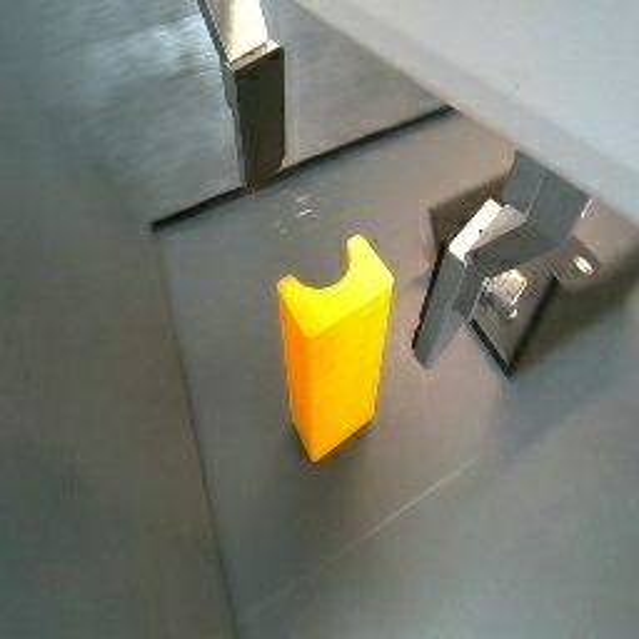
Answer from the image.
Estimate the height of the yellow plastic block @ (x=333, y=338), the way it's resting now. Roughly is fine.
About 4 inches.
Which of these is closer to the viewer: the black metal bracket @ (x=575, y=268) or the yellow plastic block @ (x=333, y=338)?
The yellow plastic block.
